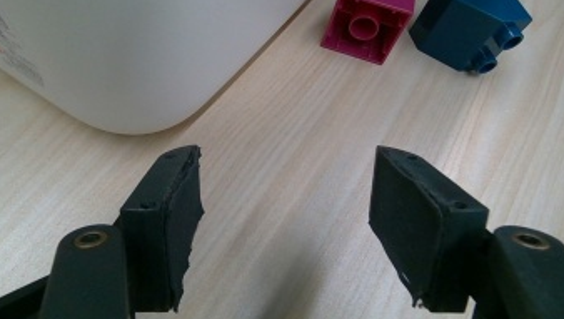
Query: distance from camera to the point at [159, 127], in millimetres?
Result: 126mm.
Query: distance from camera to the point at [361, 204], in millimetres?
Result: 143mm.
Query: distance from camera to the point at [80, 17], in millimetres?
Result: 79mm.
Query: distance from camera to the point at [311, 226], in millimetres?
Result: 135mm.
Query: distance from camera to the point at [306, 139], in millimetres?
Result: 152mm.
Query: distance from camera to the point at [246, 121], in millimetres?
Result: 152mm.
